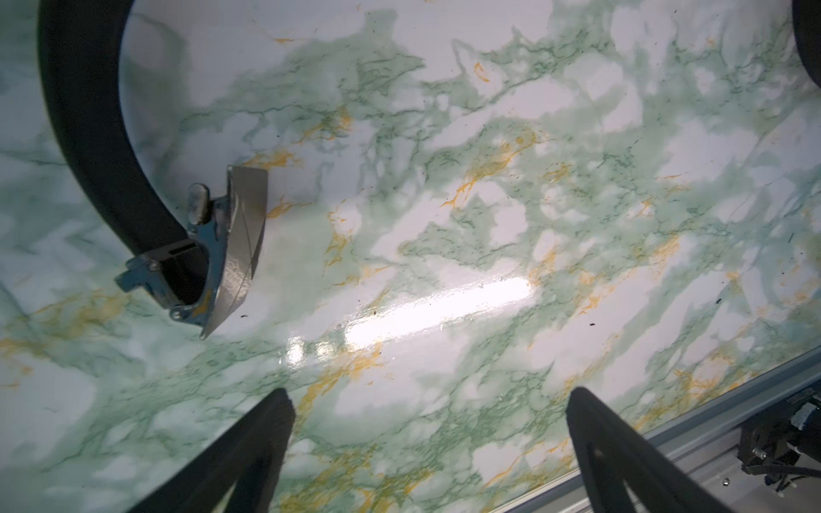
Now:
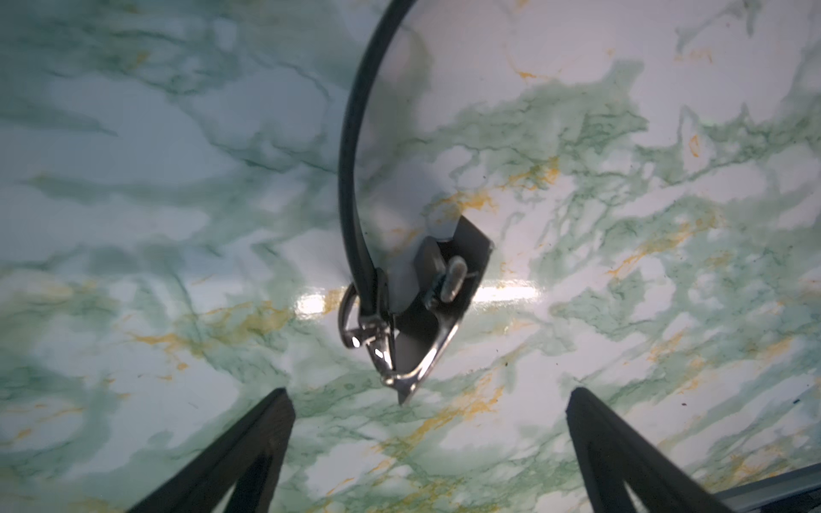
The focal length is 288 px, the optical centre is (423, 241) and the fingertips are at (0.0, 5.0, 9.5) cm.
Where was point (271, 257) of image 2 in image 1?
[87, 246]
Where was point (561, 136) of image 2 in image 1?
[341, 86]
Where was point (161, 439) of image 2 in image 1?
[25, 451]
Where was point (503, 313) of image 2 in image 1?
[350, 262]
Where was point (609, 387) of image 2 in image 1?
[500, 319]
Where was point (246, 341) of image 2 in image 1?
[87, 333]
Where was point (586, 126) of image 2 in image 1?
[362, 73]
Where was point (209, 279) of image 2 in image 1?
[31, 278]
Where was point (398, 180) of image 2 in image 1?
[193, 154]
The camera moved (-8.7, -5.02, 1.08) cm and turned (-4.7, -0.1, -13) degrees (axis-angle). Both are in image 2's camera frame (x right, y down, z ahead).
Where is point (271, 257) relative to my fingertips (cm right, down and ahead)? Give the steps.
Same point in image 1: (87, 246)
Lens distortion: small
With the camera's turn undone = (87, 246) rotated by (4.7, 0.1, 13) degrees = (94, 146)
Shift in x = 94 - 271 = -177 px
Pixels from centre = 94 - 423 = -329 px
Depth = (focal length · move right - pixels from centre · move ahead) / shift = (288 · (-8.7) - (-329) · 1.08) / (-177) = (-2505.6 - (-355.32)) / (-177) = -2150.28 / (-177) = 12.1 cm
Right of the camera = (x - centre x) · depth / focal length = (271 - 423) · 12.1 / 288 = -6.4 cm
Down from the camera = (y - centre y) · depth / focal length = (257 - 241) · 12.1 / 288 = 0.7 cm
From the fingertips = (right, down, depth) - fingertips = (-6.4, 0.7, 12.1) - (0.0, 5.0, 9.5) = (-6.4, -4.3, 2.6) cm
Between the fingers? no
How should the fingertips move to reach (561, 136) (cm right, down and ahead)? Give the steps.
Same point in image 1: (341, 86)
Lens distortion: small
With the camera's turn undone = (341, 86) rotated by (4.7, 0.1, 13) degrees = (379, 39)
Shift in x = 379 - 561 = -182 px
Pixels from centre = 379 - 423 = -44 px
Depth = (focal length · move right - pixels from centre · move ahead) / shift = (288 · (-8.7) - (-44) · 1.08) / (-182) = (-2505.6 - (-47.52)) / (-182) = -2458.08 / (-182) = 13.5 cm
Right of the camera ≈ 6.4 cm
Down from the camera ≈ -4.6 cm
From the fingertips = (right, down, depth) - fingertips = (6.4, -4.6, 13.5) - (0.0, 5.0, 9.5) = (6.4, -9.6, 4.0) cm
Between the fingers? no
